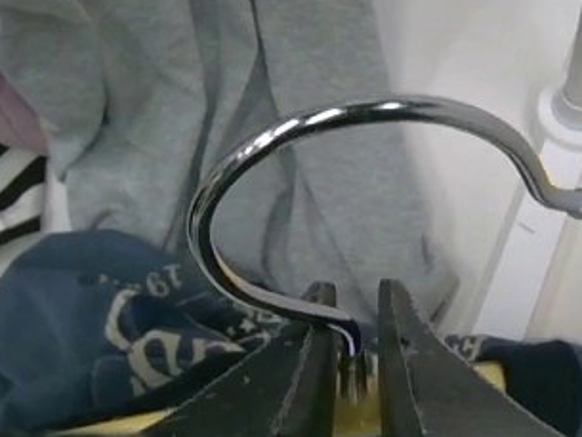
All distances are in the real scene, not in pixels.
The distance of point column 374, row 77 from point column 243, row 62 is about 0.08 m.
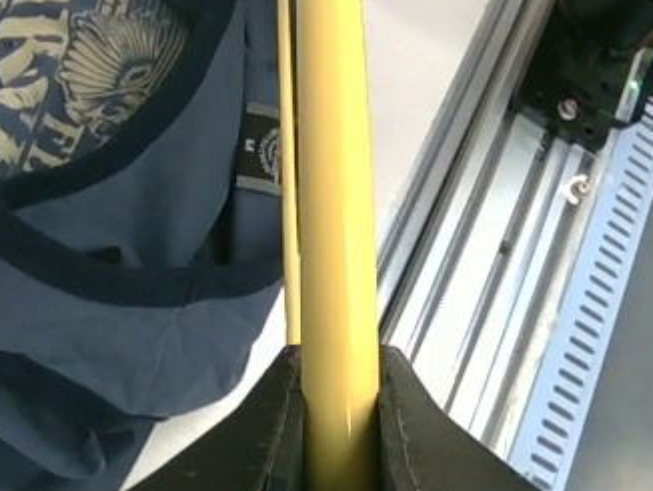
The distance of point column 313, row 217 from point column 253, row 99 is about 0.27 m.
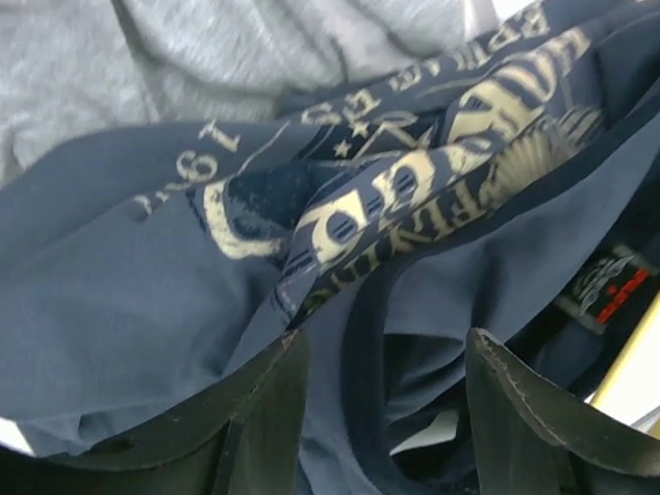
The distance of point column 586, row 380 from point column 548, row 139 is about 0.11 m.
